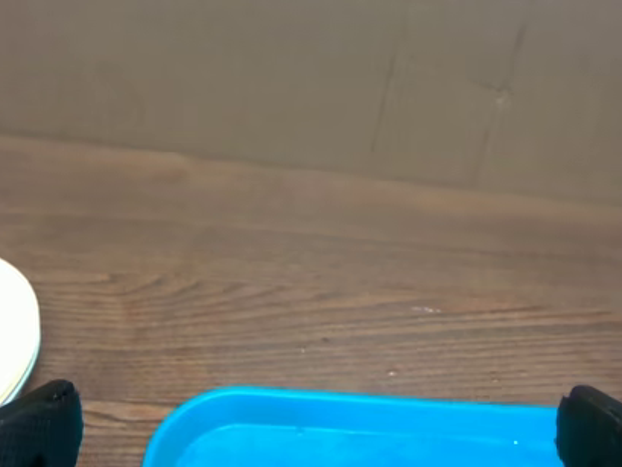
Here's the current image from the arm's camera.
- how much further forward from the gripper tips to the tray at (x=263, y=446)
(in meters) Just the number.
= 0.122
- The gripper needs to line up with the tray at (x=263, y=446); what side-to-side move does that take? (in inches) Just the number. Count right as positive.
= -1.2
